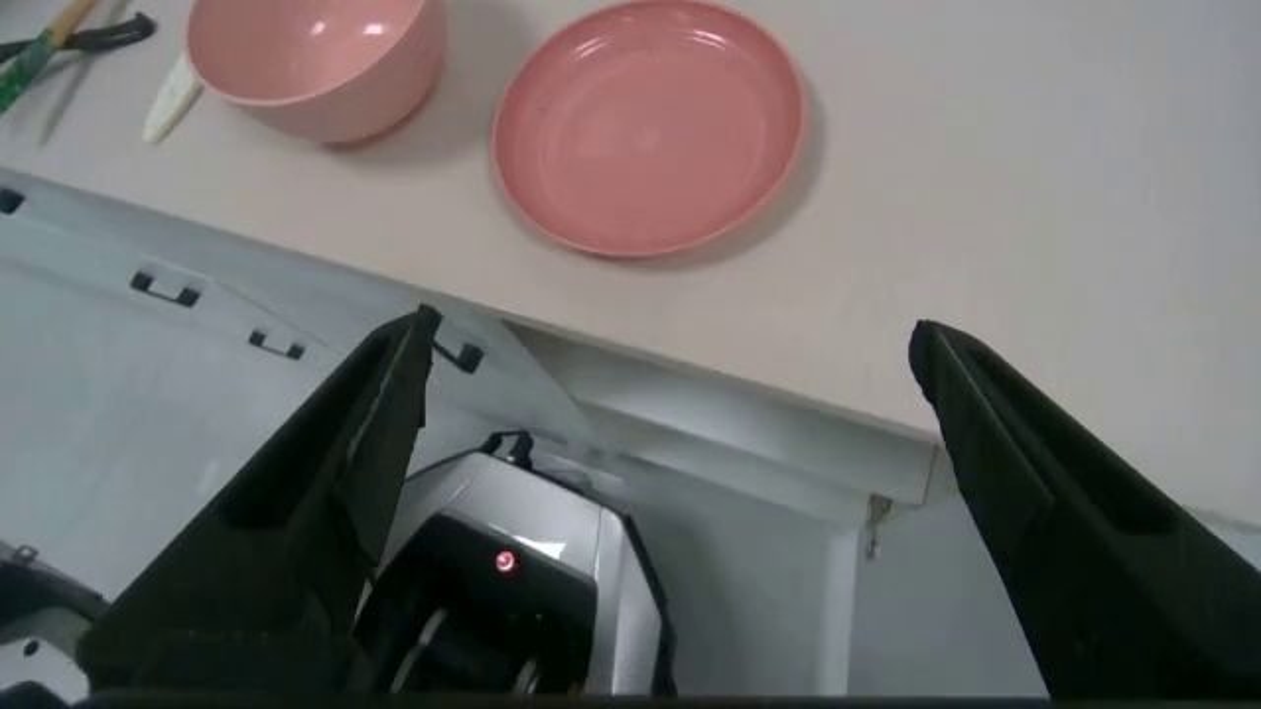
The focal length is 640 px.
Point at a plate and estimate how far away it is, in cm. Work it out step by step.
Pixel: (651, 119)
Endpoints: (495, 128), (804, 128)
Apparent size = 804 - 495 = 309 px
Physical size ~ 17.8 cm
Depth = focal length * physical size / apparent size = 640 * 17.8 / 309 = 36.9 cm
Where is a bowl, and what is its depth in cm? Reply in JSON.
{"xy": [326, 65], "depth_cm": 41.0}
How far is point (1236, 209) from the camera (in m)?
0.33
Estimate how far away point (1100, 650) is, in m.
0.07
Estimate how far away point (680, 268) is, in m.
0.35
